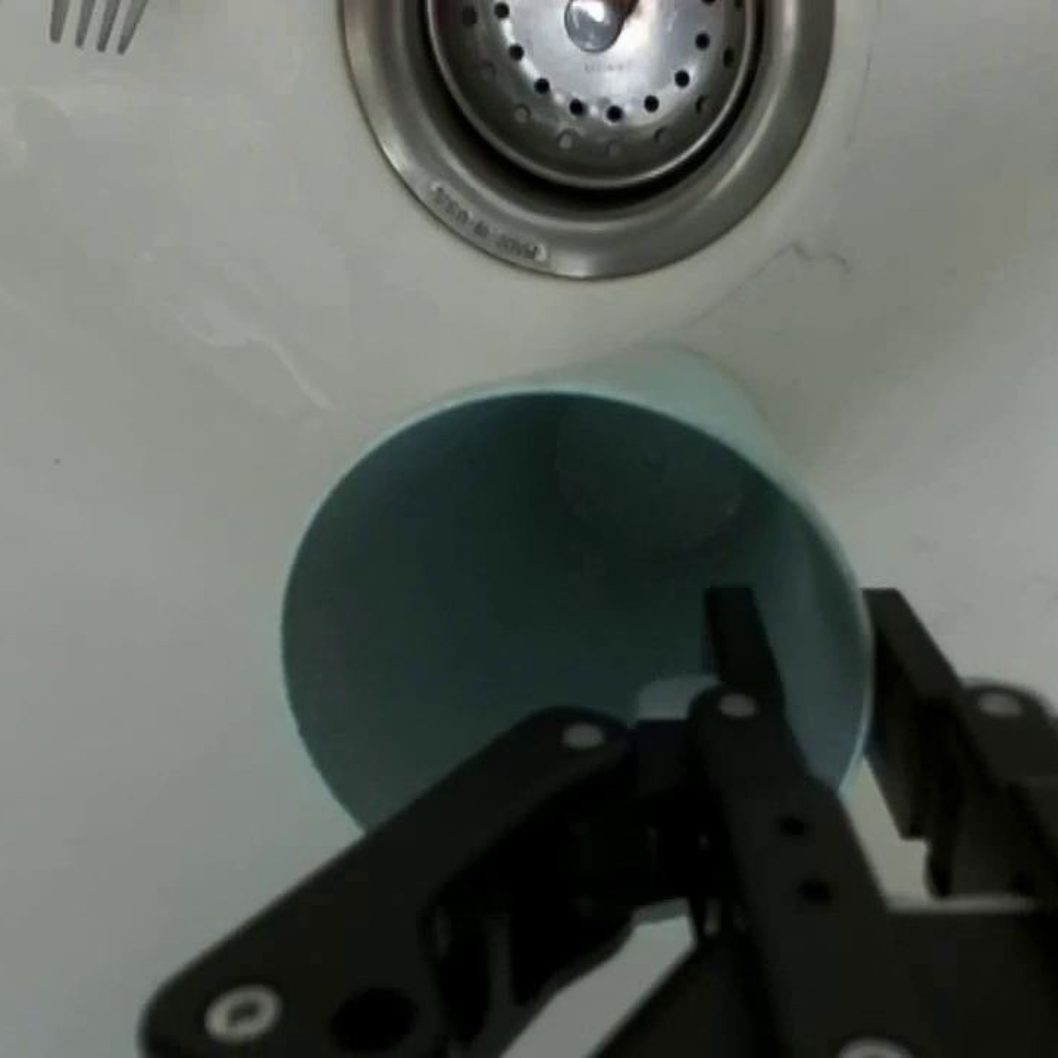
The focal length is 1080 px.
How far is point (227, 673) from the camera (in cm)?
32.1
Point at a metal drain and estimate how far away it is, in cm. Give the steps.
Location: (575, 243)
Opposite edges: (375, 140), (803, 140)
Size in pixels = 803 - 375 = 428 px
Physical size ≈ 10.7 cm
Distance = focal length × physical size / size in pixels = 1080 × 10.7 / 428 = 27.0 cm
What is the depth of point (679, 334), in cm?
28.4
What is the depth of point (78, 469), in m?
0.30
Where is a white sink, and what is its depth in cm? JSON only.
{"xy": [31, 588], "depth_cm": 30.7}
